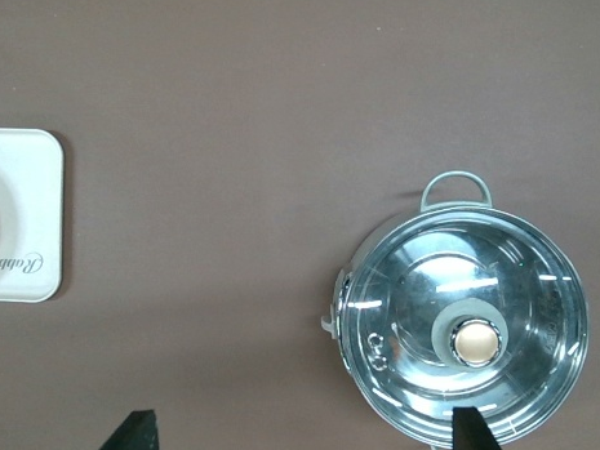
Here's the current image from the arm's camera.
What is the depth value of the surface at [138, 441]?
5.4 inches
If I'm looking through this camera, how far away is the surface at [125, 199]?
26.0 inches
Camera-to-surface at [187, 316] range?
25.6 inches
camera to the surface at [220, 411] distance pls
25.4 inches
what's the real distance the surface at [125, 199] to the surface at [370, 47]
14.5 inches
